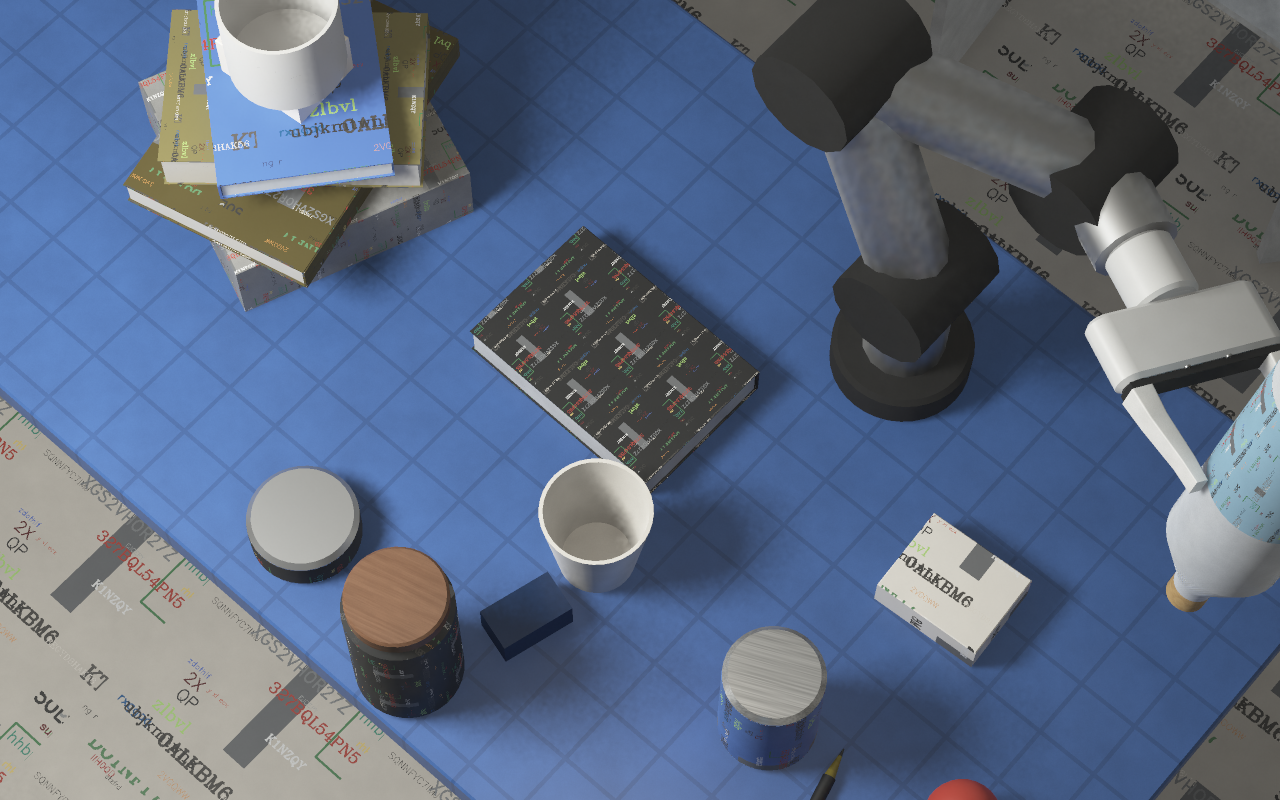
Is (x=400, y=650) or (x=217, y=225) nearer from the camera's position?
(x=400, y=650)

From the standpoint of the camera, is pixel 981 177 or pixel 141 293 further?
pixel 981 177

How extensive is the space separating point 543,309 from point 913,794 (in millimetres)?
468

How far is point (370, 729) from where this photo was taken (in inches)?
109.46

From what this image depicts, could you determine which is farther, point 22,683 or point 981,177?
point 981,177

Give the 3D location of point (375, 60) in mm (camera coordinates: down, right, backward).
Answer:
(-258, -201, -2170)

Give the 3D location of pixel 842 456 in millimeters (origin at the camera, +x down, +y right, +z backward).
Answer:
(43, 155, -2191)

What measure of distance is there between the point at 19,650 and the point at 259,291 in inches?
29.40

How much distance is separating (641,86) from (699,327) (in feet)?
0.791

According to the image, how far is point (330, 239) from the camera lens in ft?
7.139

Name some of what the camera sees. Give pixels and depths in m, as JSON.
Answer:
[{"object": "can", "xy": [304, 524], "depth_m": 2.126}]

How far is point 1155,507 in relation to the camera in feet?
7.135

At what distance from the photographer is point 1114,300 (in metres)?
2.985

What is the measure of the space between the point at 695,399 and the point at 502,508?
0.553 feet

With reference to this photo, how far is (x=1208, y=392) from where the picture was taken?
2.941 metres

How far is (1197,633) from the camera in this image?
2132 millimetres

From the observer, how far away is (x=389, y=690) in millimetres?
2041

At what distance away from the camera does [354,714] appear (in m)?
2.787
